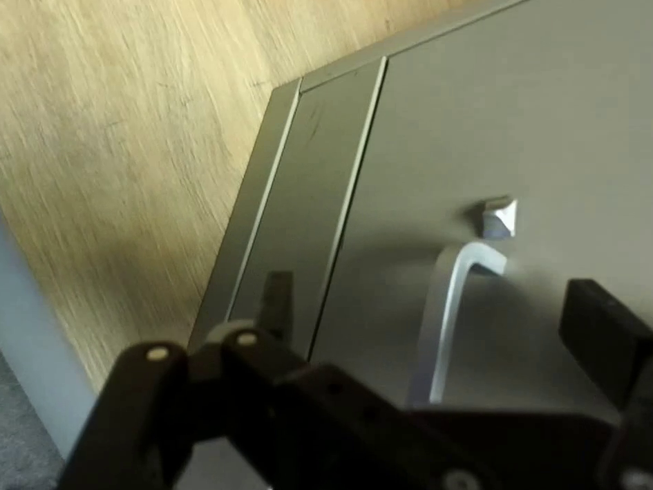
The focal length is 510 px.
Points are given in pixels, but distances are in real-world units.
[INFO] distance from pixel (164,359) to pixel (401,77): 0.243 metres.
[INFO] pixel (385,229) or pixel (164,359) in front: Pixel (164,359).
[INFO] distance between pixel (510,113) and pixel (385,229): 0.078 metres.
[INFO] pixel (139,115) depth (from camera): 0.342 metres.
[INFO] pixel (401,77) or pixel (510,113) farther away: Pixel (401,77).
